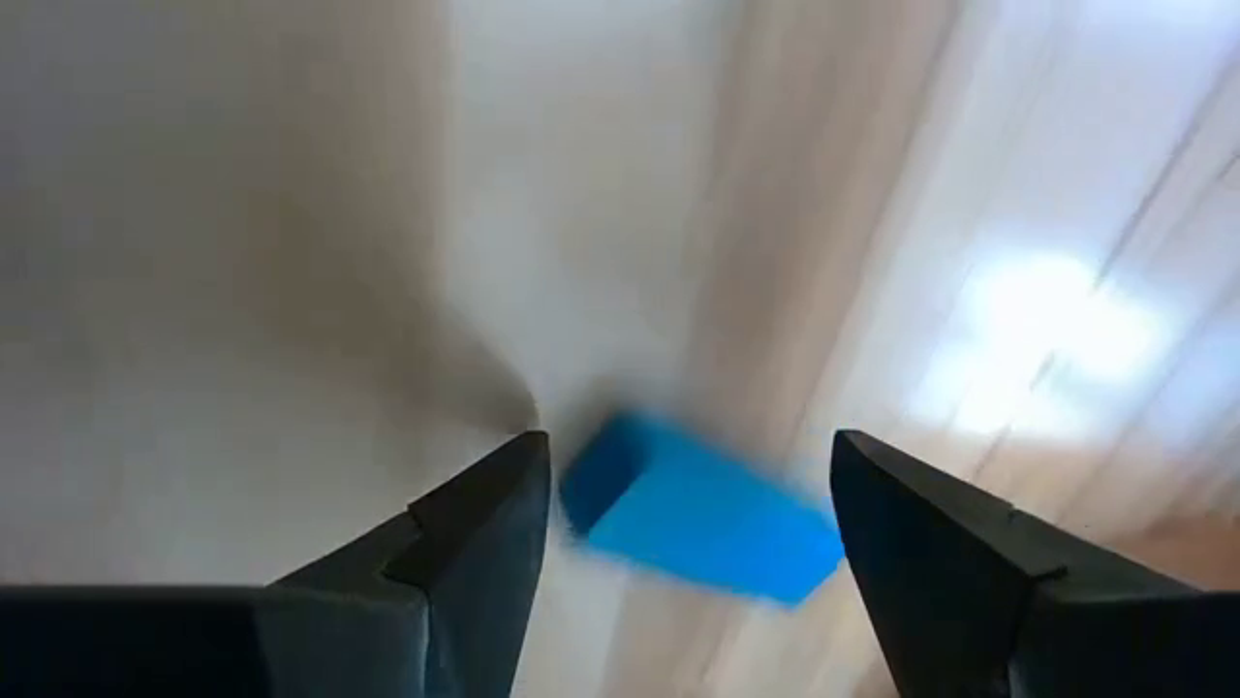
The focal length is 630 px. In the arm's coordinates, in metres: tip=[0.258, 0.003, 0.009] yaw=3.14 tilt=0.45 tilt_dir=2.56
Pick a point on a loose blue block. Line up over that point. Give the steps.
Loose blue block: at (696, 512)
Where the gripper would land: (670, 432)
Offset right in the picture ≈ 0.005 m
Offset up in the picture ≈ -0.019 m
Picture right, in the arm's axes = (cos(yaw), sin(yaw)) = (cos(3.14), sin(3.14)) = (-1.000, 0.002)
Picture up, in the arm's axes = (-sin(yaw), cos(yaw)) = (-0.002, -1.000)
Move = offset right × picture right + offset up × picture up = 0.005 × (-1.000, 0.002) + (-0.019) × (-0.002, -1.000) = (-0.005, 0.019) m
Goal = tip + move = (0.258, 0.003) + (-0.005, 0.019) = (0.253, 0.022) m
Distance to move = √((-0.005)² + 0.019²) = 0.01965 m
Lined up before the move (within 0.02 m)? 0.01965 < 0.02, so yes
